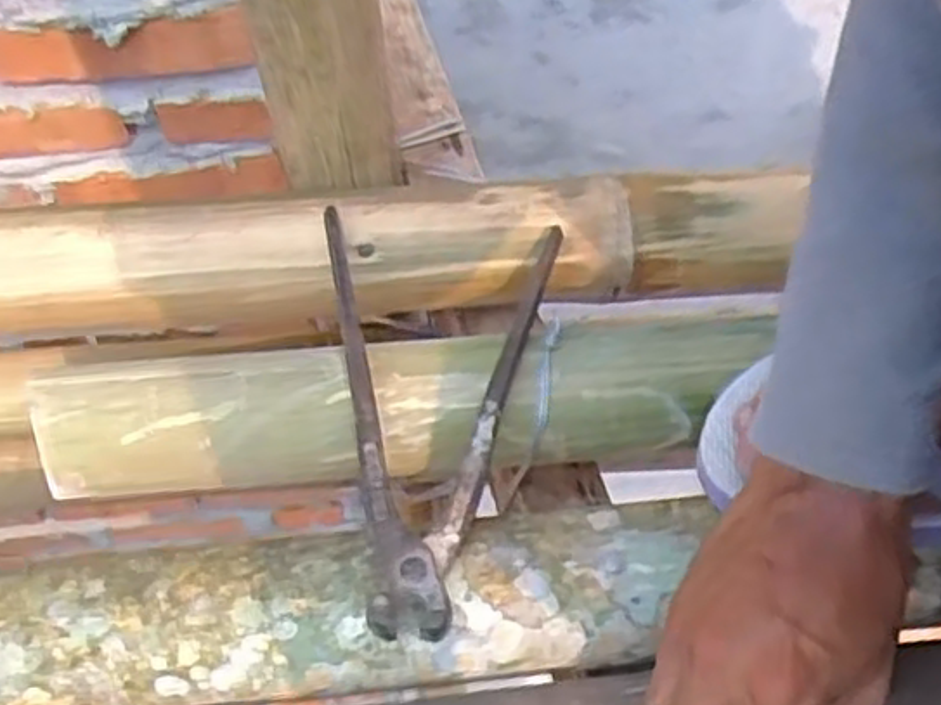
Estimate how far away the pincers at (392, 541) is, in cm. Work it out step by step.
Edge pixels: (328, 206), (436, 641)
True span ≈ 19.8 cm
Span in the image = √((436 − 328)² + (641 − 206)²) = 448 px
Focal length ≈ 1080 px
Depth = focal length × true span ÷ span in the image = 1080 × 19.8 ÷ 448 = 47.7 cm
